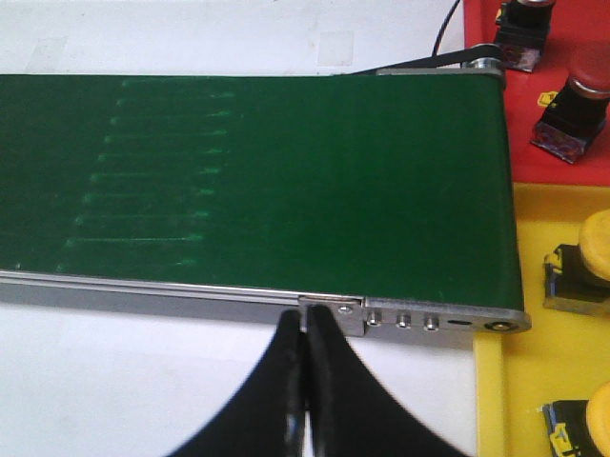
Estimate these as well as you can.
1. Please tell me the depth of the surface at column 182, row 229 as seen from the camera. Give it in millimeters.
269mm
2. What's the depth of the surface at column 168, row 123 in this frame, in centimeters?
30.5cm
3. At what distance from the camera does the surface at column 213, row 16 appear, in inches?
17.9in
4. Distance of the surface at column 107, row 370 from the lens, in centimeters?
31.0cm
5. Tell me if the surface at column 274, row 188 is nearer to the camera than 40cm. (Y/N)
Y
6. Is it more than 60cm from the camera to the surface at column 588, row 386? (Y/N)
N
